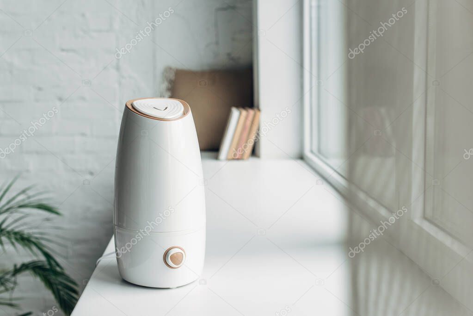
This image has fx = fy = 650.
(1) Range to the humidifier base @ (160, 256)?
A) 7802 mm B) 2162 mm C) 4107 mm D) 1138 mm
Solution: D
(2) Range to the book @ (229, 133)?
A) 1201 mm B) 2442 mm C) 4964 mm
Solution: B
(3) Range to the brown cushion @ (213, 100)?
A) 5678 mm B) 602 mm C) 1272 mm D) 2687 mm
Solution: D
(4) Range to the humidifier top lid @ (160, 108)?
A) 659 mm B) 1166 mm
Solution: B
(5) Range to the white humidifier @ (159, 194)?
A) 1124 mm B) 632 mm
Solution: A
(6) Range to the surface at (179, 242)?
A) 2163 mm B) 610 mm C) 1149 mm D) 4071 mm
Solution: C
